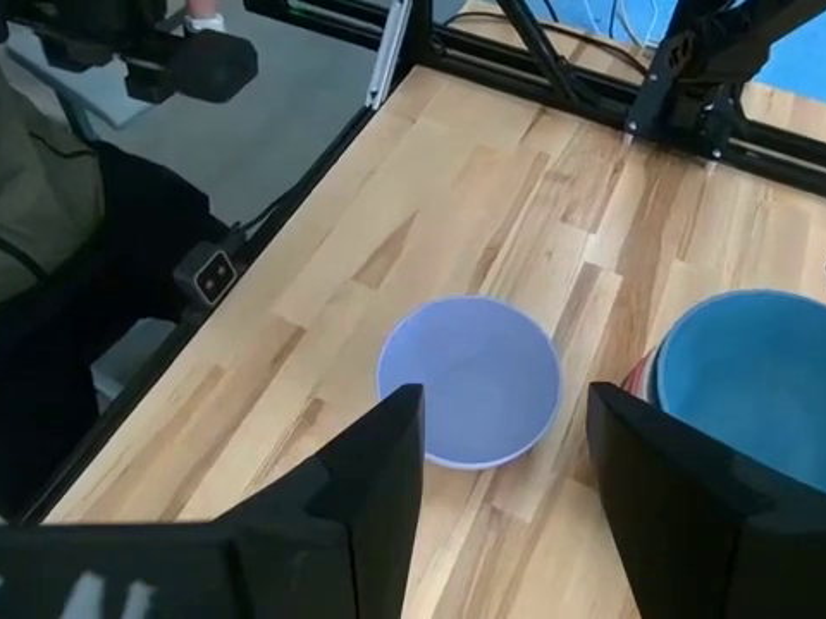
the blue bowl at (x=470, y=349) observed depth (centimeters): 48.9
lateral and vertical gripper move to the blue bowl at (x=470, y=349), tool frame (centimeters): 0.1 to the left / 14.7 down
